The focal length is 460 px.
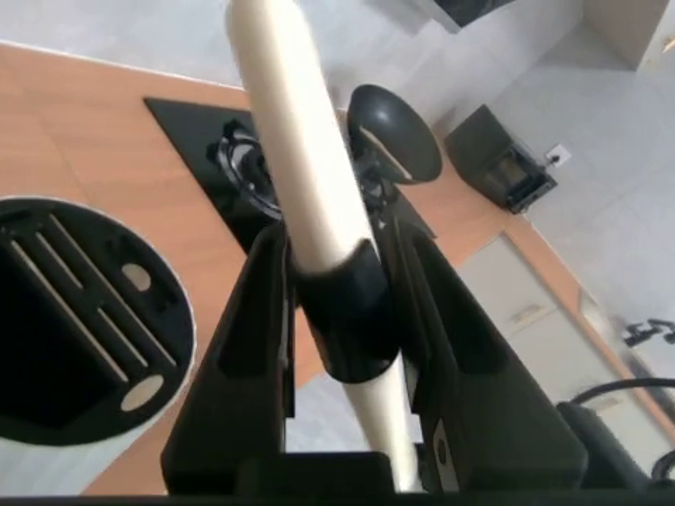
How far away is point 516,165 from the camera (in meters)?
1.789

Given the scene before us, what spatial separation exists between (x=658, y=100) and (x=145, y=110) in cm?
182.4

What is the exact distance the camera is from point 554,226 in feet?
6.428

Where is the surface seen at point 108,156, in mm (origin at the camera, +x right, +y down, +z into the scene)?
(-312, -131, 602)

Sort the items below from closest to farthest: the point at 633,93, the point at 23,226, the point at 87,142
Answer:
the point at 23,226 < the point at 87,142 < the point at 633,93

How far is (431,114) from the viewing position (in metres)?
1.764

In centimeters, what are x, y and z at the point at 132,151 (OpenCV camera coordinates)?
(-29.8, -14.9, 64.6)

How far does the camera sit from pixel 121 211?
21.97 inches

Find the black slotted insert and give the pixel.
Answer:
(0, 338)

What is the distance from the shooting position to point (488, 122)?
180.2 cm

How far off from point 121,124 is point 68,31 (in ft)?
0.524

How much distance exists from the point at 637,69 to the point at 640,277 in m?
0.779

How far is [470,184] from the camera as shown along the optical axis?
1779 millimetres

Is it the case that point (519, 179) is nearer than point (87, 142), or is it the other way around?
point (87, 142)

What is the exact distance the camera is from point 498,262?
5.606ft

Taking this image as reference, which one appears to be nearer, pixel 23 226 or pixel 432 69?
pixel 23 226

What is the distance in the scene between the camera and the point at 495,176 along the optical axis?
1781 mm

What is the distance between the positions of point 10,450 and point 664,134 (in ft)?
6.962
